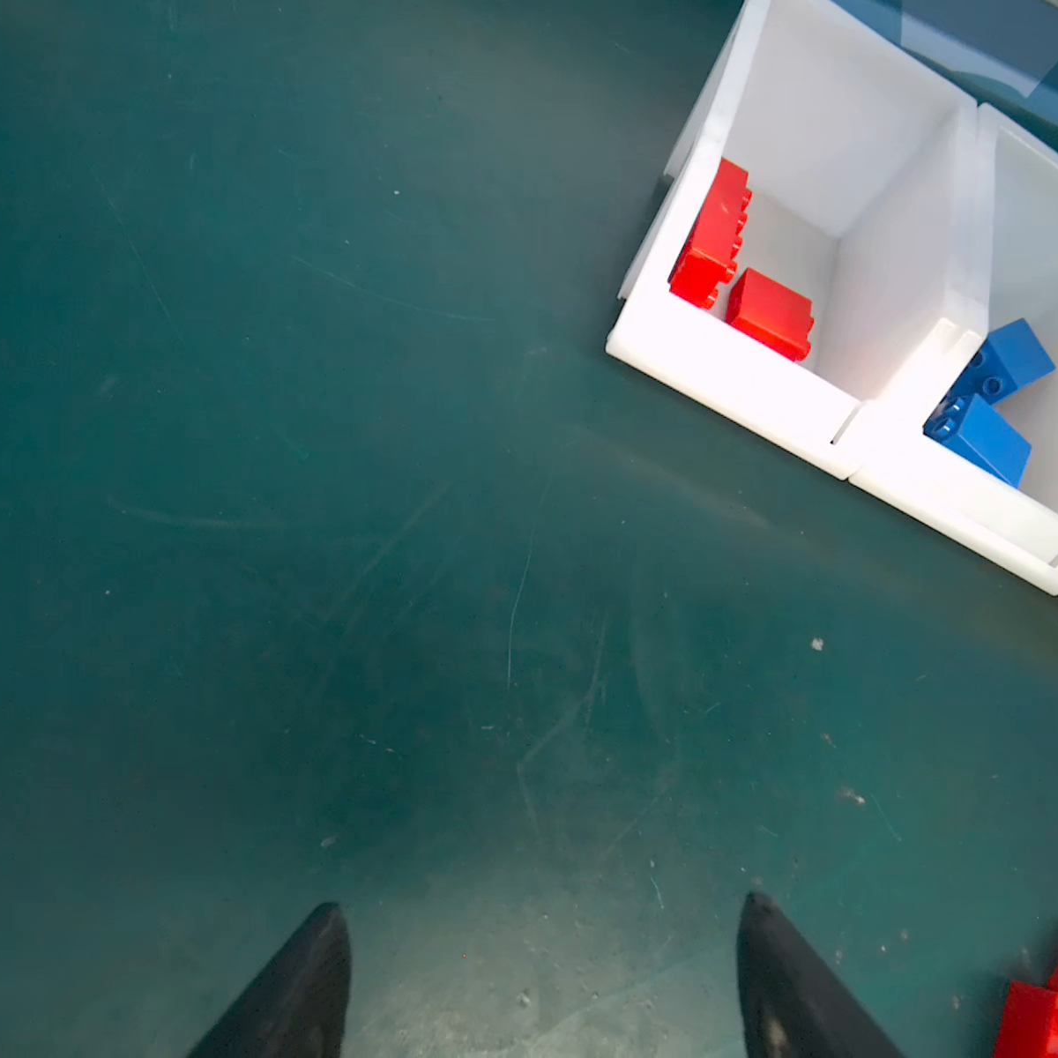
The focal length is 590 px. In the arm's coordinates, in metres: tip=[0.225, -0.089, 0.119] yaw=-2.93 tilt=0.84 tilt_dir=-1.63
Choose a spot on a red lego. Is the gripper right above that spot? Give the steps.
Red lego: pixel (766, 310)
Going straight down, the gripper lands at: (449, 826)
Offset right in the image ≈ 0.138 m
Offset up in the image ≈ 0.209 m
Image right, in the arm's axes = (cos(yaw), sin(yaw)) = (cos(-2.93), sin(-2.93)) = (-0.978, -0.210)
Image up, in the arm's axes = (-sin(yaw), cos(yaw)) = (0.210, -0.978)
Move = offset right * image right + offset up * image up = 0.138 * (-0.978, -0.210) + 0.209 * (0.210, -0.978) = (-0.091, -0.233) m
New position = tip + move = (0.225, -0.089) + (-0.091, -0.233) = (0.134, -0.322) m
Length of the move = sqrt((-0.091)^2 + (-0.233)^2) = 0.250 m
Lined up (within 0.02 m)? 0.250 >= 0.02, so no
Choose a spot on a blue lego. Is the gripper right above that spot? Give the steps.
Blue lego: pixel (966, 424)
Going straight down, the gripper lands at: (449, 826)
Offset right in the image ≈ 0.226 m
Offset up in the image ≈ 0.156 m
Image right, in the arm's axes = (cos(yaw), sin(yaw)) = (cos(-2.93), sin(-2.93)) = (-0.978, -0.210)
Image up, in the arm's axes = (-sin(yaw), cos(yaw)) = (0.210, -0.978)
Move = offset right * image right + offset up * image up = 0.226 * (-0.978, -0.210) + 0.156 * (0.210, -0.978) = (-0.188, -0.200) m
New position = tip + move = (0.225, -0.089) + (-0.188, -0.200) = (0.037, -0.289) m
Length of the move = sqrt((-0.188)^2 + (-0.200)^2) = 0.274 m
Lined up (within 0.02 m)? 0.274 >= 0.02, so no
